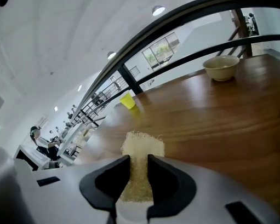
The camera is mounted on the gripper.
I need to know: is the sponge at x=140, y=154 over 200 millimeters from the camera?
no
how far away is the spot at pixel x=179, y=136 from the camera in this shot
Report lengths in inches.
6.2
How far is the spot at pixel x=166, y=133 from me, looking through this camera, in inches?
7.2
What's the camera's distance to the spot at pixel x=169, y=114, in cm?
22.2
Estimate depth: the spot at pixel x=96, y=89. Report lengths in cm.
80.5
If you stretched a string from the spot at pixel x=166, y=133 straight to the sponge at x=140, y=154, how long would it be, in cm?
10.0
